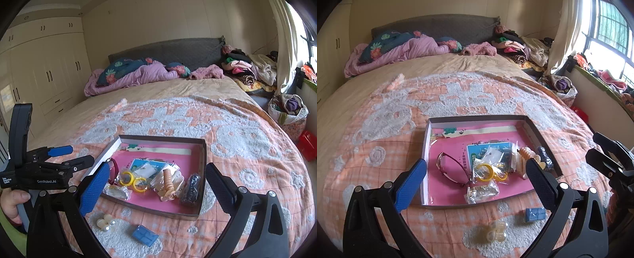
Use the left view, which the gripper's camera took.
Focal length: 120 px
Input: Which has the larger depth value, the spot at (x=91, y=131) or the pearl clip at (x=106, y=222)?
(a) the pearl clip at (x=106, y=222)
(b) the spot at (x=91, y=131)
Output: (b) the spot at (x=91, y=131)
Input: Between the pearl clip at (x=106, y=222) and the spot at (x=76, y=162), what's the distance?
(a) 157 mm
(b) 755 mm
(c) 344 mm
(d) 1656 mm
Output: (a) 157 mm
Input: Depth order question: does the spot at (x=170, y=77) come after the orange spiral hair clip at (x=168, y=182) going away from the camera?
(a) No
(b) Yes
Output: (b) Yes
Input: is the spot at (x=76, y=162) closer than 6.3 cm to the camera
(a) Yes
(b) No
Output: (b) No
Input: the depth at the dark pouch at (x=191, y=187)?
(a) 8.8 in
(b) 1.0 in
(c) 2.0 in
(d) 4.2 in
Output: (a) 8.8 in
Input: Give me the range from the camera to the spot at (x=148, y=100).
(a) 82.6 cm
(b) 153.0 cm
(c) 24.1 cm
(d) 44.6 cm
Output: (a) 82.6 cm
